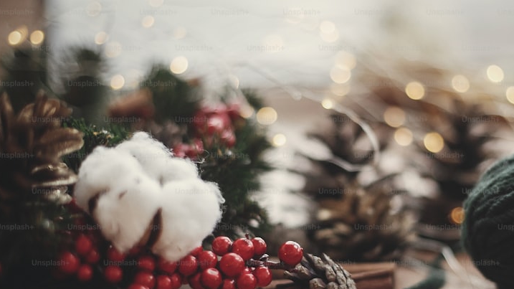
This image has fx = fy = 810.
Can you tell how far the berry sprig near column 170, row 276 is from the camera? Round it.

17 inches.

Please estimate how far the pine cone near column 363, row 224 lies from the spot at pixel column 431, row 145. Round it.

5 inches.

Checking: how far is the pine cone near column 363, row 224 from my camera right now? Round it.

21 inches.

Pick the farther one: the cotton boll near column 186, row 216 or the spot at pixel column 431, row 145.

The spot at pixel column 431, row 145.

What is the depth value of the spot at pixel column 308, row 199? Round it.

23 inches.

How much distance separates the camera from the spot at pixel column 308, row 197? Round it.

23 inches.

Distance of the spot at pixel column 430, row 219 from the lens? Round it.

25 inches.

